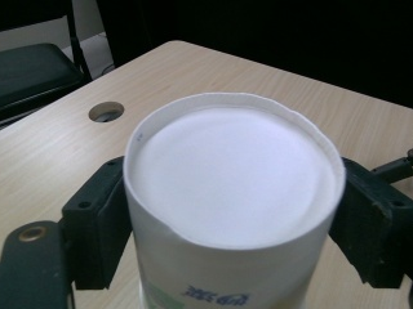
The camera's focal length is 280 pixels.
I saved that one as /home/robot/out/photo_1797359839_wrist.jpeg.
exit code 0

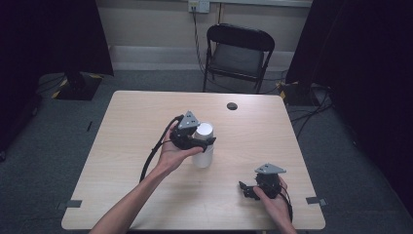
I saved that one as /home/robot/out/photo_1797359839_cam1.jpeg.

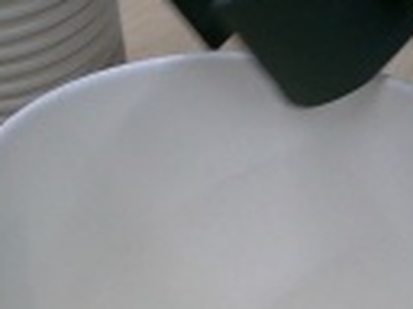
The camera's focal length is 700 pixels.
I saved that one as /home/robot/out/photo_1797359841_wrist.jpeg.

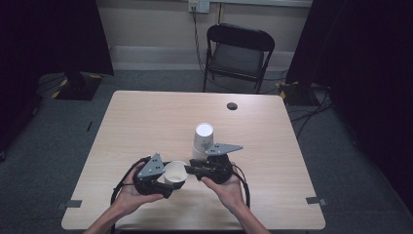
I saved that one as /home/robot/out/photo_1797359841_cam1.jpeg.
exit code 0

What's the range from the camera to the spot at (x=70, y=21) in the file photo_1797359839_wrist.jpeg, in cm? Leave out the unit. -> 86.4
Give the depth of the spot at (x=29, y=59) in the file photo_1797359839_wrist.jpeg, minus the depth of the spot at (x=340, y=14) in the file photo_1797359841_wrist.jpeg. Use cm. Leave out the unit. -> 89.2
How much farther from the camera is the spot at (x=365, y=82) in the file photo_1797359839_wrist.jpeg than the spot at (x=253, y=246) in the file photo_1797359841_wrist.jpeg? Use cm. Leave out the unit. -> 73.9
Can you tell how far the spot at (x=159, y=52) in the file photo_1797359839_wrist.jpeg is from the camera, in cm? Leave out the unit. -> 52.5
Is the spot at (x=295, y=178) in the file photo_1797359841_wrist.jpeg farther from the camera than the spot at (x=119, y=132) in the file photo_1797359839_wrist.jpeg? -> nope
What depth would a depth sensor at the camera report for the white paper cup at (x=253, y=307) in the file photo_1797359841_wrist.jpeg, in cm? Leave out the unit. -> 11.3
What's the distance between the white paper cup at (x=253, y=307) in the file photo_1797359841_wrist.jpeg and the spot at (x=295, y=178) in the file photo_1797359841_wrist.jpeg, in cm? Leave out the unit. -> 2.7
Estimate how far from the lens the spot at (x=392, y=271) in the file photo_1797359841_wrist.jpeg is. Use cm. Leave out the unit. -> 9.6
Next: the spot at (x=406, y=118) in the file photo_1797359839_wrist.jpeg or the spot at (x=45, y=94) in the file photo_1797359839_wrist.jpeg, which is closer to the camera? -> spot at (x=406, y=118) in the file photo_1797359839_wrist.jpeg
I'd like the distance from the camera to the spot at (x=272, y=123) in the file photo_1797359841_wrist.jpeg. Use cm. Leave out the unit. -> 9.6
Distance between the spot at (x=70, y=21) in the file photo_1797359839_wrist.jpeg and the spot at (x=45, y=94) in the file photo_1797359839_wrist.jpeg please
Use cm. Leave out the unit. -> 24.4
